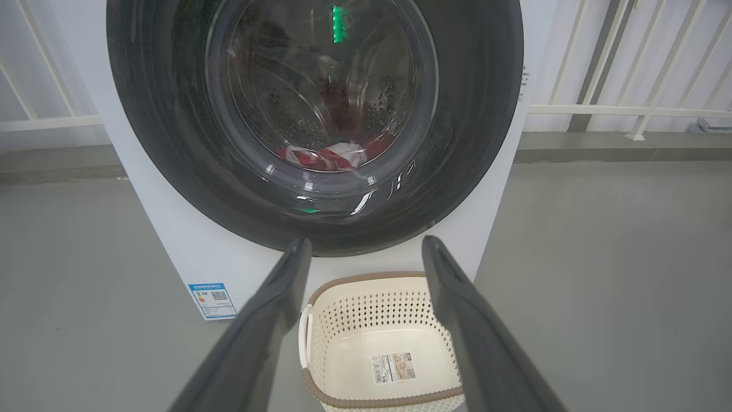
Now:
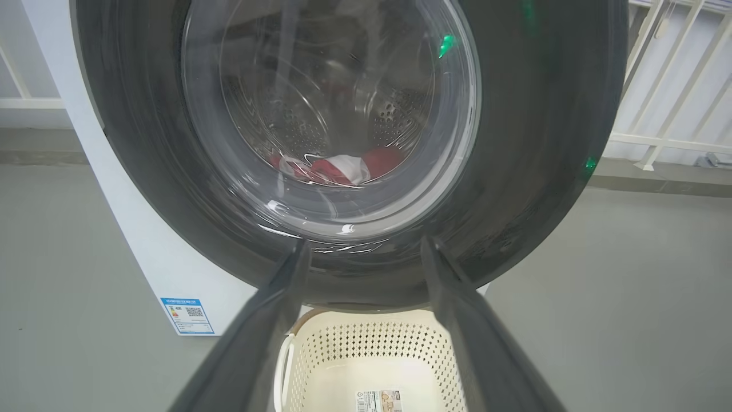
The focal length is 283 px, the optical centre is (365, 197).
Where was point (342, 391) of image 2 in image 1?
[358, 356]
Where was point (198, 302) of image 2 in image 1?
[222, 286]
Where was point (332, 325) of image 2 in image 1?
[345, 298]
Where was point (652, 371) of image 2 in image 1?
[646, 322]
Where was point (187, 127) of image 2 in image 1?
[206, 124]
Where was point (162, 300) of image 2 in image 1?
[190, 286]
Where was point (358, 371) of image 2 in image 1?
[372, 338]
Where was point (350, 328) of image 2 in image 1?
[361, 299]
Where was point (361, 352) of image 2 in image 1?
[373, 322]
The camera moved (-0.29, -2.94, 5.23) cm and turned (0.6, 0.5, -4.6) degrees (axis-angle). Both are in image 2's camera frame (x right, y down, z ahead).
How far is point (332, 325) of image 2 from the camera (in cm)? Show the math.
In image 1: (345, 298)
Lens distortion: small
Corrected for the turn = (345, 298) rotated by (-0.6, -0.5, 4.6) degrees = (334, 299)
Shift in y = 299 - 325 = -26 px
Pixels from centre = 299 - 197 = 102 px
Depth = (focal length * move down - pixels from centre * move ahead) / shift = (283 * (-2.94) - 102 * 5.23) / (-26) = (-832.02 - 533.46) / (-26) = -1365.48 / (-26) = 52.5 cm
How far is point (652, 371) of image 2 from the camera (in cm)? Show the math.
In image 1: (646, 322)
Lens distortion: too large to triangulate
Estimated depth ≈ 56.4 cm
